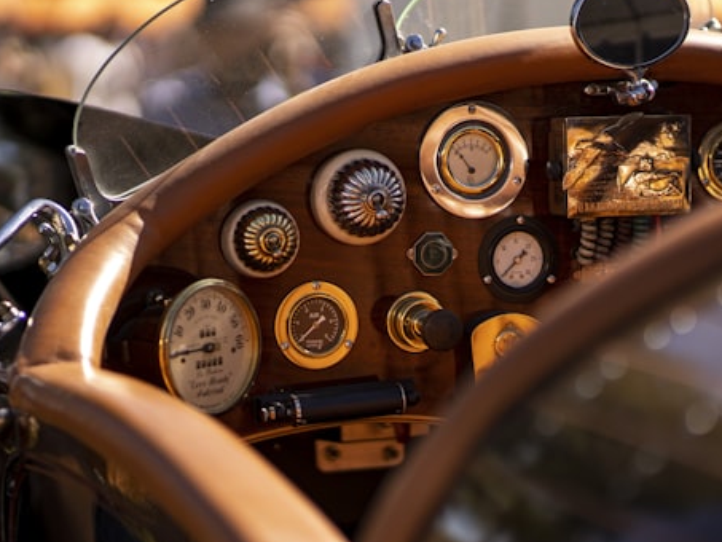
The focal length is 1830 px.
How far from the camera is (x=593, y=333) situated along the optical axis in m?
1.21

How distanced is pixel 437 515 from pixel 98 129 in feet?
5.37

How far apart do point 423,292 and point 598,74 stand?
0.44 m

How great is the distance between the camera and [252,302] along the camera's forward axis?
270cm

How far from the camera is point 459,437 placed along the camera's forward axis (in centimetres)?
126

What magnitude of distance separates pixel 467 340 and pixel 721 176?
48 centimetres

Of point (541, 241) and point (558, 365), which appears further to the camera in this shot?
point (541, 241)

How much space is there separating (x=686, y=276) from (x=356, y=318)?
1.66 meters

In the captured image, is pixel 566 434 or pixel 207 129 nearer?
pixel 566 434

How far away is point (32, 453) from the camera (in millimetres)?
2181

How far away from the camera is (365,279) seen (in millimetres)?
2866

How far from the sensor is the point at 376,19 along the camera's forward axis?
3.00 meters

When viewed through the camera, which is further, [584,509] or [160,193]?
[160,193]

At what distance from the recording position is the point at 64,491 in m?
2.13

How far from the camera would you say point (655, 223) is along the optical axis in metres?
2.93

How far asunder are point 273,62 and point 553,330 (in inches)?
72.3

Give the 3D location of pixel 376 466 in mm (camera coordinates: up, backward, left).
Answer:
(-307, -2877, -25)

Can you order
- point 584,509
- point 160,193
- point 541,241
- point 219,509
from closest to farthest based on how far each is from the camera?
point 584,509, point 219,509, point 160,193, point 541,241

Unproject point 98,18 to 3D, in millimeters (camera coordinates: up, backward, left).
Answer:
(2691, -19650, 2793)

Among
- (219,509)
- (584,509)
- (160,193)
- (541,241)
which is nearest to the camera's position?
(584,509)

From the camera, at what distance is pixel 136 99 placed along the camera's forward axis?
290 centimetres

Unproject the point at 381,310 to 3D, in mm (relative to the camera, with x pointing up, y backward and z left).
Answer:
(-61, -2880, -33)

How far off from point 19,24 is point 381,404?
721 inches
